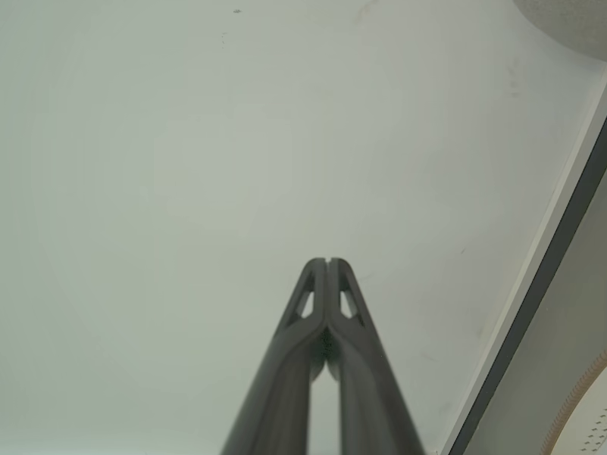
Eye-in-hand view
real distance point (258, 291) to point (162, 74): 38 cm
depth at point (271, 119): 52 cm
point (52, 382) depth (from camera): 82 cm
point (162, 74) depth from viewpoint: 50 cm
